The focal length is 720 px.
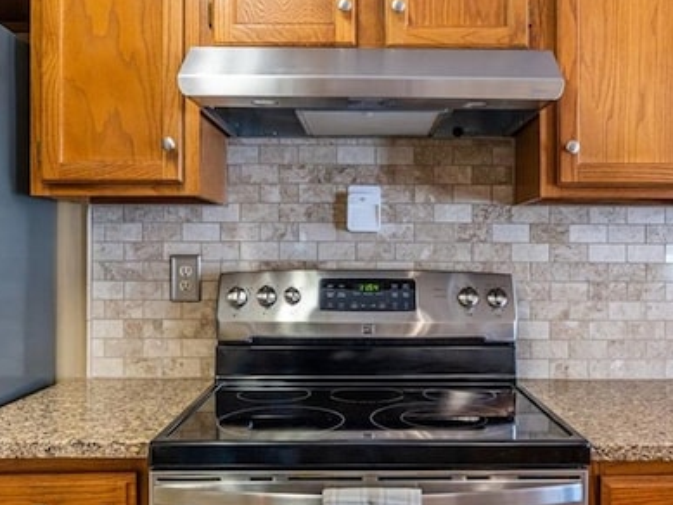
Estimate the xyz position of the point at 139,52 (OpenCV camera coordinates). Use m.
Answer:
(-0.42, -0.43, 1.60)

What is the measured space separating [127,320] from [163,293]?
0.12 metres

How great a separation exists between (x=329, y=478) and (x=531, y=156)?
88cm

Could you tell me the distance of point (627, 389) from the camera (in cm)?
172

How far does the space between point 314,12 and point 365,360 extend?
820mm

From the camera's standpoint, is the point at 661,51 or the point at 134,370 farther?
the point at 134,370

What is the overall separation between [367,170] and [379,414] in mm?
684

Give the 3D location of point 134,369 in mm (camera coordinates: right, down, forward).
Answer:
(-528, 307, 1903)

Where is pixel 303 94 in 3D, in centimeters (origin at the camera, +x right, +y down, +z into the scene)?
(-6, -31, 145)

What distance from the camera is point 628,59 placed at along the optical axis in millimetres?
1554

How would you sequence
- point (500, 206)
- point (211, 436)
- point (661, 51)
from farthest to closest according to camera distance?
point (500, 206)
point (661, 51)
point (211, 436)

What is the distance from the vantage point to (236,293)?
5.93 feet

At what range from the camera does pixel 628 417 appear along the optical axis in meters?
1.43

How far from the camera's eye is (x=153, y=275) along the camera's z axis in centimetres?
191

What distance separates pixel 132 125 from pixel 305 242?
53 cm

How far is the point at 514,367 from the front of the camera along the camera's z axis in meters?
1.76

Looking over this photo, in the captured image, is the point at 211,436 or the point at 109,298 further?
the point at 109,298

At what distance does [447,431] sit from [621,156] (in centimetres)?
72

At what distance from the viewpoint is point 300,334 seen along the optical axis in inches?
70.2

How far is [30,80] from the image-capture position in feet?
5.48

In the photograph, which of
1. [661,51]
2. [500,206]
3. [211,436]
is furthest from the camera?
[500,206]

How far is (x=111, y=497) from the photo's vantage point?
4.19 ft

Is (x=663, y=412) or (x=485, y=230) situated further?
(x=485, y=230)
